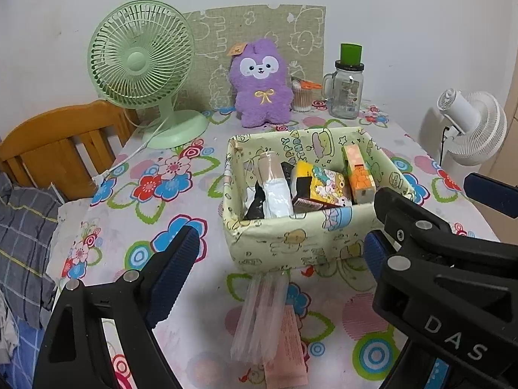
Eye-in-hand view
Q: If the green fan located at (x=140, y=53) and the purple plush traded places, would the purple plush then be on the right or left of the green fan located at (x=140, y=53) in the photo?
A: left
Q: If the purple plush tows the green fan located at (x=140, y=53) behind it, which way is the pair heading in the image, left or right?
A: right
Q: To focus on the green fan located at (x=140, y=53) instead of the purple plush, should a photographer set the lens farther or nearer?
A: nearer
